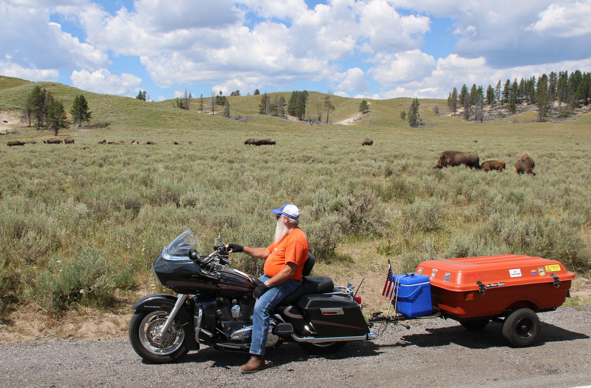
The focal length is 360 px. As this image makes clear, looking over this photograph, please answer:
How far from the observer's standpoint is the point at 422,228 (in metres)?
8.01

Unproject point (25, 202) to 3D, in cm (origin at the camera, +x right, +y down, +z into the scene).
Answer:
(-615, 20, 819)

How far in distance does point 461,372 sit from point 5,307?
518 cm

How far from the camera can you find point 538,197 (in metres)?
10.5

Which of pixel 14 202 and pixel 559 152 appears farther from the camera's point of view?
pixel 559 152

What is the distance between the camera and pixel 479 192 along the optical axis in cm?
1123

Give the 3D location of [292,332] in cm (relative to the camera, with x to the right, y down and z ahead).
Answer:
(-3, 141, 365)

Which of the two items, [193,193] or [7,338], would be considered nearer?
[7,338]

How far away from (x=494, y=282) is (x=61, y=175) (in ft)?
48.3

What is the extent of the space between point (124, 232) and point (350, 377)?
4.96m

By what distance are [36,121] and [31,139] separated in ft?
119

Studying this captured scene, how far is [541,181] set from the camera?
13039 mm

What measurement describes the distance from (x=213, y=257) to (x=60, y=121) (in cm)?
7234

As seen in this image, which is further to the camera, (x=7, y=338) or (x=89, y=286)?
(x=89, y=286)

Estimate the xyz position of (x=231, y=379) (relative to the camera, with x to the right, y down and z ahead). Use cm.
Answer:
(-57, 167, 322)

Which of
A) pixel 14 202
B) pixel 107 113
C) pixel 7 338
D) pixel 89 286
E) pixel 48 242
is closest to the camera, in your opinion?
pixel 7 338

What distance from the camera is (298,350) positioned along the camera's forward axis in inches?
154

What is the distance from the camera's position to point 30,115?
72875mm

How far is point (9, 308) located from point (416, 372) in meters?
4.76

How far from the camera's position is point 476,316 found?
150 inches

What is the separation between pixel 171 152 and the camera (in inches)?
947

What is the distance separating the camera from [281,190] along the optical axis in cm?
1084

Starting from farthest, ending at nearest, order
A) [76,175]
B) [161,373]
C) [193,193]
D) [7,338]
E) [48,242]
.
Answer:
1. [76,175]
2. [193,193]
3. [48,242]
4. [7,338]
5. [161,373]
